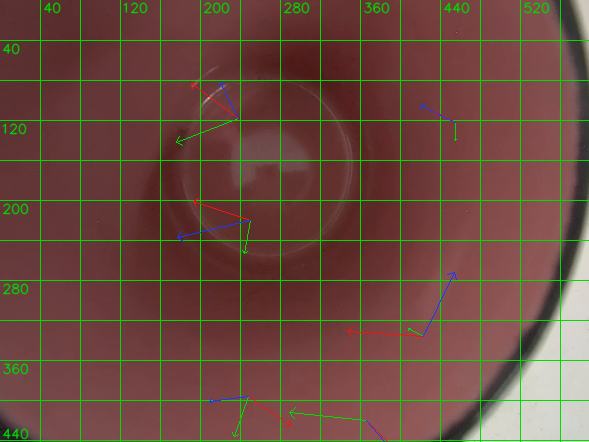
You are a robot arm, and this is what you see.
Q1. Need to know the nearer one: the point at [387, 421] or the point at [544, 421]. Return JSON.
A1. {"answer": "point at [387, 421]"}

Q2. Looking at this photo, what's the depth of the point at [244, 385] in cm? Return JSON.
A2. {"answer_cm": 6.4}

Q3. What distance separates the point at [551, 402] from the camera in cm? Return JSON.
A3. {"answer_cm": 17.6}

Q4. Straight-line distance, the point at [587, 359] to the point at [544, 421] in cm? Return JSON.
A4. {"answer_cm": 3.7}

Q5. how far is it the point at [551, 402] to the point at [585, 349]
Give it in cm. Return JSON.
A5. {"answer_cm": 3.0}

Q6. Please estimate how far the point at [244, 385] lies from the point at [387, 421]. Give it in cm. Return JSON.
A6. {"answer_cm": 2.5}

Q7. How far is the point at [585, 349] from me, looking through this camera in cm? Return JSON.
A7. {"answer_cm": 17.4}

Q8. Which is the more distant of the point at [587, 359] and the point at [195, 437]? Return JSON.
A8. {"answer": "point at [587, 359]"}

